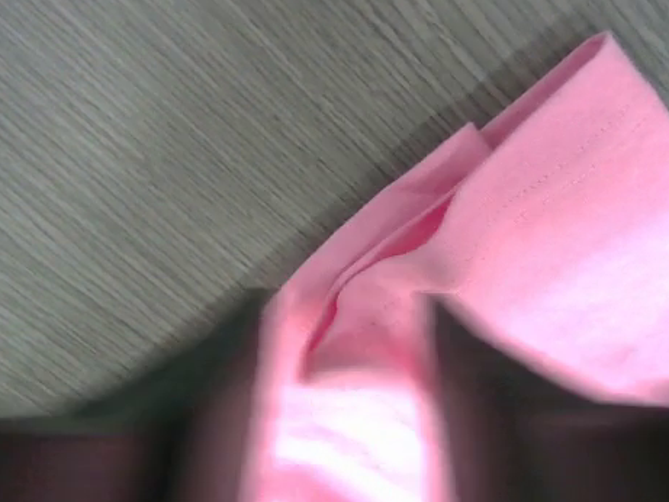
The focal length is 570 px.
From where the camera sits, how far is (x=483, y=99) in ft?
0.514

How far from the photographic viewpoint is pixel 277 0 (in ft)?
0.489

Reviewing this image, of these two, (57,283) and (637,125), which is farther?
(57,283)

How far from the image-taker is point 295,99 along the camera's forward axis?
0.159m

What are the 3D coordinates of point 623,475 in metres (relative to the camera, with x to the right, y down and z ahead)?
(0.025, 0.020, 0.049)

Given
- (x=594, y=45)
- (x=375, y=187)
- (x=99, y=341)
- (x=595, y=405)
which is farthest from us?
(x=99, y=341)

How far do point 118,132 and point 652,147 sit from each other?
14.8 cm

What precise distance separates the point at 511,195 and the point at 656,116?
42 millimetres

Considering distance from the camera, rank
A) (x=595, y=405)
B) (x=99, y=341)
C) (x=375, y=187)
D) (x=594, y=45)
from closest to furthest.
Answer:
(x=595, y=405) → (x=594, y=45) → (x=375, y=187) → (x=99, y=341)

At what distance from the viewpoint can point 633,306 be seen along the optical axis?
0.177 m

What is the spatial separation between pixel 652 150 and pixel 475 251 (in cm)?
5.4

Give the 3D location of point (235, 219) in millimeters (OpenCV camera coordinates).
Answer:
(-30, -9, 174)

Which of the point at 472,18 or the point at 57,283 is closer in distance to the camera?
the point at 472,18

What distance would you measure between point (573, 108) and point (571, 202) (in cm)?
2.8

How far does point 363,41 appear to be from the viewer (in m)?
0.152

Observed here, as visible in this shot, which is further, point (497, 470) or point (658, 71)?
point (658, 71)

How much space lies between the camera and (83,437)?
0.053 m

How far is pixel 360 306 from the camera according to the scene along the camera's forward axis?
166 mm

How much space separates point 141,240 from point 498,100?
4.49 inches

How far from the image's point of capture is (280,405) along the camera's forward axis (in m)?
0.191

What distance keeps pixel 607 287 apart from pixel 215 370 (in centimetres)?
12.9

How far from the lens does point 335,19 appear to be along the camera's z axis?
15.0 centimetres

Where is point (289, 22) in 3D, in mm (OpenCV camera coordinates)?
(-12, -61, 151)
